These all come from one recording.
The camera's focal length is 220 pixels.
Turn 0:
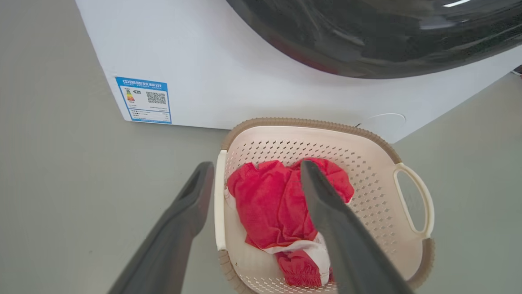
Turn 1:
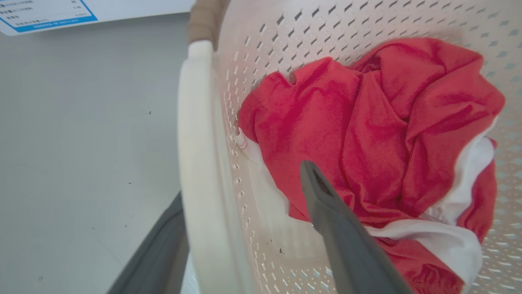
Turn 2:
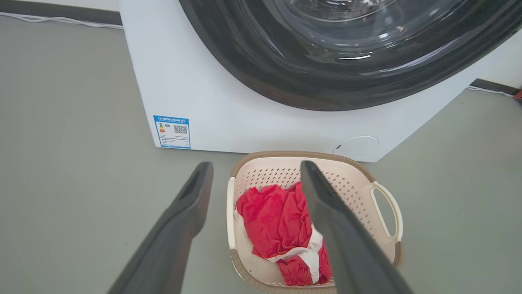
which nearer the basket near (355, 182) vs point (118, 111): The basket near (355, 182).
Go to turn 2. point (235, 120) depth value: 48cm.
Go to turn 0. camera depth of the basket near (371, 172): 40cm.
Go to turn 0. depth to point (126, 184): 38cm.
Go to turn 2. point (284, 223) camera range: 47cm.
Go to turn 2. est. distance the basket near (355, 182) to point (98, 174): 57cm.
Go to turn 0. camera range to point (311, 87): 38cm.
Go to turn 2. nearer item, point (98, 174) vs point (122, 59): Point (98, 174).
